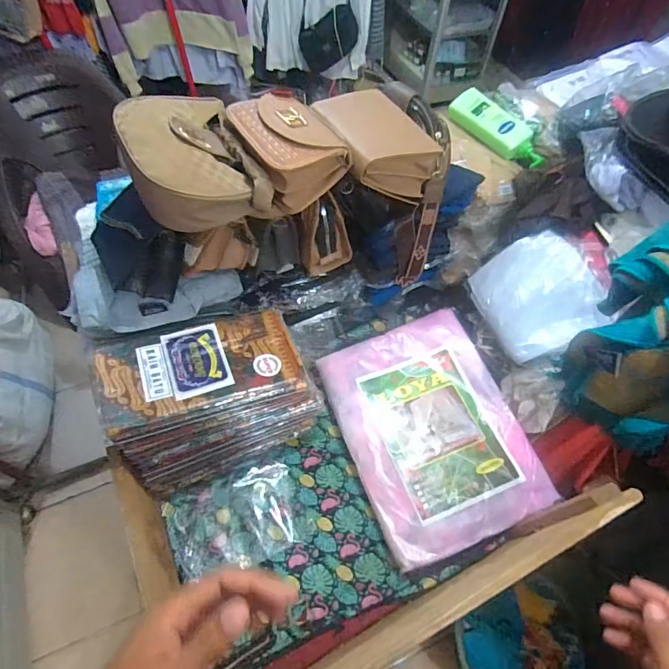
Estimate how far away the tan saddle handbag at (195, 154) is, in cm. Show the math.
Endpoints: (114, 109), (281, 215)
True size ≈ 29.6 cm
Apparent size = √((281 - 114)² + (215 - 109)²) = 198 px
Focal length ≈ 430 px
Distance = focal length × true size / apparent size = 430 × 29.6 / 198 = 64.3 cm
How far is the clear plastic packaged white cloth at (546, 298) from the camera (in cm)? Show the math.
Endpoints: (489, 328), (589, 266)
True size ≈ 22.3 cm
Apparent size = √((589 - 489)² + (328 - 266)²) = 118 px
Distance = focal length × true size / apparent size = 430 × 22.3 / 118 = 81.3 cm
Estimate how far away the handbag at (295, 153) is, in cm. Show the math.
Endpoints: (242, 101), (304, 210)
True size ≈ 19.3 cm
Apparent size = √((304 - 242)² + (210 - 101)²) = 125 px
Distance = focal length × true size / apparent size = 430 × 19.3 / 125 = 66.4 cm
